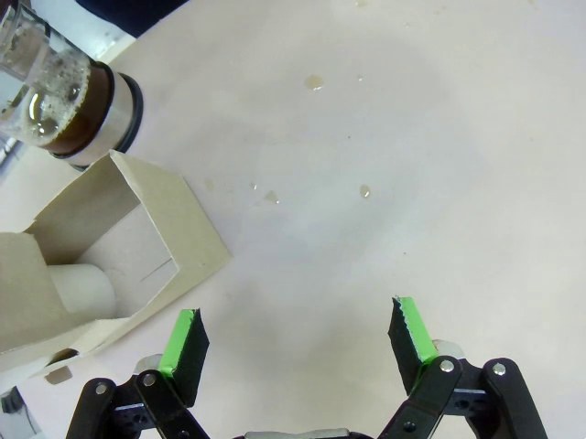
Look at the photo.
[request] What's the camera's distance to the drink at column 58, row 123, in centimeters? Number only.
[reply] 19.2
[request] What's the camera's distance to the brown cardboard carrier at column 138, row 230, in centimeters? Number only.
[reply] 26.2
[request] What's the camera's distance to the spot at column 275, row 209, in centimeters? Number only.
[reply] 24.9
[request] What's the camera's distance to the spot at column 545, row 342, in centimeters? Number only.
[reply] 21.2
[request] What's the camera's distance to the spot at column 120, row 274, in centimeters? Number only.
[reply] 26.2
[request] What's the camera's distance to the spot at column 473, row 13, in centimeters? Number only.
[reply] 23.6
